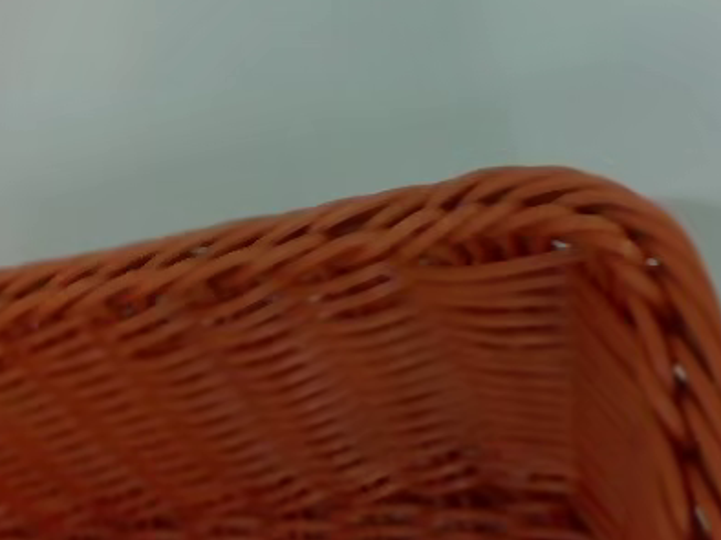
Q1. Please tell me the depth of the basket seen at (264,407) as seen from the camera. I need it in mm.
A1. Close to 293 millimeters.

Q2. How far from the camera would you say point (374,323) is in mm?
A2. Maybe 259 millimeters.

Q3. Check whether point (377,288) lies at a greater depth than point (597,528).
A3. no

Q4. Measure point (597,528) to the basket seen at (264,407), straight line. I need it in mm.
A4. The distance is about 93 millimeters.

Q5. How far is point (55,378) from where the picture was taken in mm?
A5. Estimated at 292 millimeters.

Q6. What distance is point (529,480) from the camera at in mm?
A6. Estimated at 299 millimeters.

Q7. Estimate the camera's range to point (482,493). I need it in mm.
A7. The camera is 306 millimeters from point (482,493).

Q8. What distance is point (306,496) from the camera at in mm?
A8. Around 323 millimeters.

